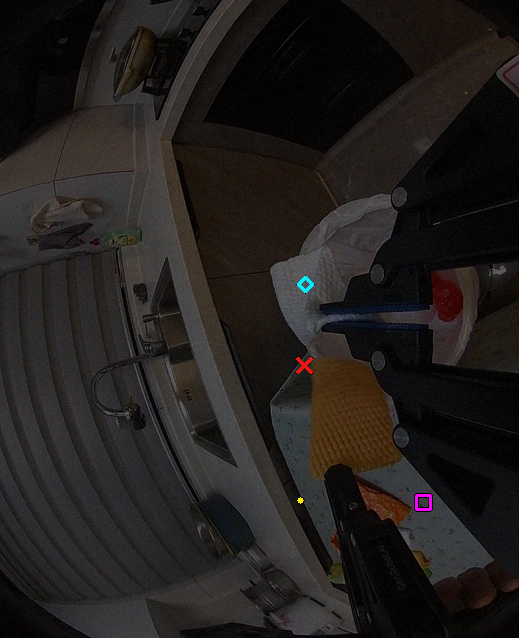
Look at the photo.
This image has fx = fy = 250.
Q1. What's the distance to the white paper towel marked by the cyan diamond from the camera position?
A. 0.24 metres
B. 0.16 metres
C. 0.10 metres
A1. B. 0.16 metres

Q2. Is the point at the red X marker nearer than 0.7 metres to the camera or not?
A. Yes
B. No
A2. A. Yes

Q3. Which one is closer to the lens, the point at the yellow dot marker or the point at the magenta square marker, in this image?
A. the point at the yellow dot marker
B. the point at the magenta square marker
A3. B. the point at the magenta square marker

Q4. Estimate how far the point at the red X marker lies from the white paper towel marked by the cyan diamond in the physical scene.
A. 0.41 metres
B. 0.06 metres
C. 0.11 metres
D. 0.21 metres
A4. A. 0.41 metres

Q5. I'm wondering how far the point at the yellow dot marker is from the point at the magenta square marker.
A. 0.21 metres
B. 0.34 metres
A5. B. 0.34 metres

